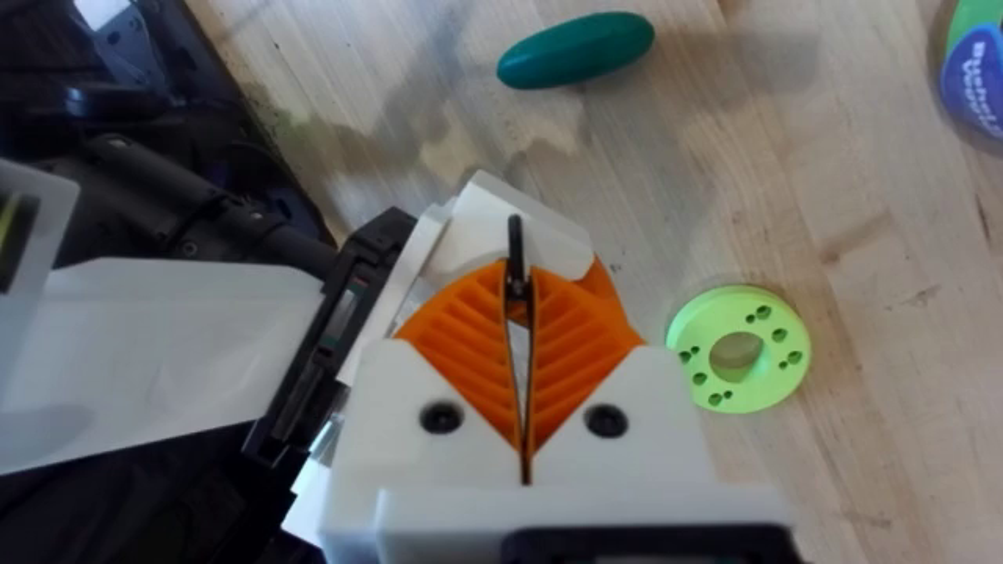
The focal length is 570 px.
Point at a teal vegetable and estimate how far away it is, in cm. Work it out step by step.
Pixel: (590, 46)
Opposite edges: (496, 73), (652, 29)
Size in the image = √((652 − 496)² + (73 − 29)²) = 162 px
True size ≈ 8.8 cm
Distance = focal length × true size / size in the image = 570 × 8.8 / 162 = 31.0 cm
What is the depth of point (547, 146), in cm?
35.8
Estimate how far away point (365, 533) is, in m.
0.100
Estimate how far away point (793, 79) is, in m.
0.325
